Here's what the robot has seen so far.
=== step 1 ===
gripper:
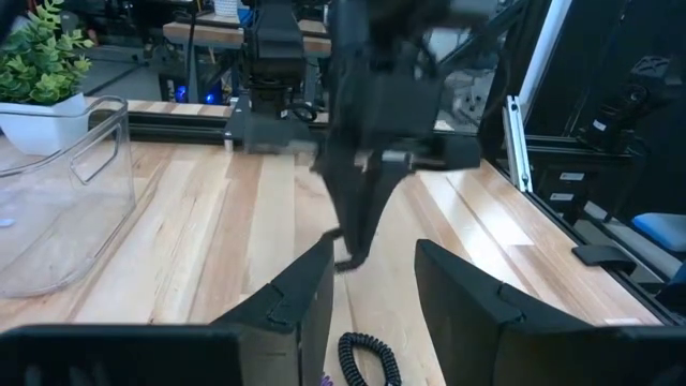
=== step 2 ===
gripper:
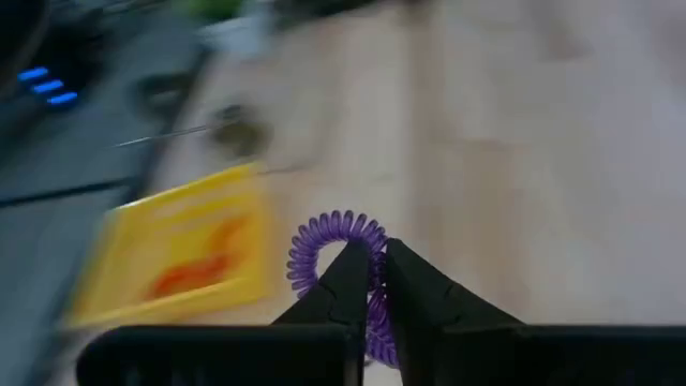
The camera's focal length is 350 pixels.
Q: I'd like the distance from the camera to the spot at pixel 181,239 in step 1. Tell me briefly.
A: 325 millimeters, roughly.
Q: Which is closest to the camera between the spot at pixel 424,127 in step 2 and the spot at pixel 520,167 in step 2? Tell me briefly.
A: The spot at pixel 520,167 in step 2 is closer.
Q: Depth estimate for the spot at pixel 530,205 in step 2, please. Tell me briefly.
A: That's 250 millimeters.
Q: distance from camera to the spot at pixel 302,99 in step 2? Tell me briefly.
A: I'd estimate 410 millimeters.
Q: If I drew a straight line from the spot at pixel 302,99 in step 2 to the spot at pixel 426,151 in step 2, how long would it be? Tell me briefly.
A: Approximately 176 millimeters.
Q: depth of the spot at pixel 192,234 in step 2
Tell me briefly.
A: 333 millimeters or so.
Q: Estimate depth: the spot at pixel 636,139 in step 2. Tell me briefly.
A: That's 250 millimeters.
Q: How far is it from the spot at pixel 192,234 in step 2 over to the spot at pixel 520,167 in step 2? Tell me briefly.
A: Approximately 296 millimeters.
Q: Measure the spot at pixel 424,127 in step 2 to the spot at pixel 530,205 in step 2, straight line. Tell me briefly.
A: Roughly 118 millimeters in a straight line.
